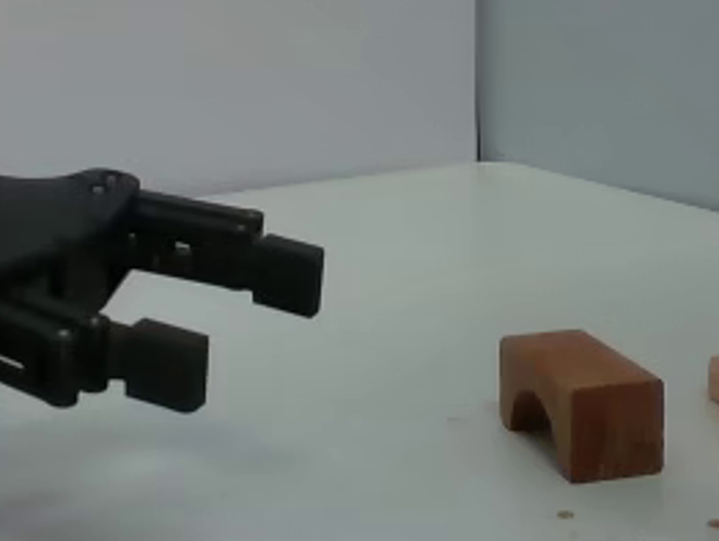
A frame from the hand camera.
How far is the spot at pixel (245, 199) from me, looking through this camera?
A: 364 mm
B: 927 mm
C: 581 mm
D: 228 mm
B
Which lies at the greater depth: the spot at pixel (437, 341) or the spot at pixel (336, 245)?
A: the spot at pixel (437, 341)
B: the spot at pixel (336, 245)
B
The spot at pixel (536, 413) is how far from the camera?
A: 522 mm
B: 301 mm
A
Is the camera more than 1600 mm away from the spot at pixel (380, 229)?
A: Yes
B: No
B
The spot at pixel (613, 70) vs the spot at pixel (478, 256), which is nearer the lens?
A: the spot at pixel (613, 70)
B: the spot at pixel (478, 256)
B
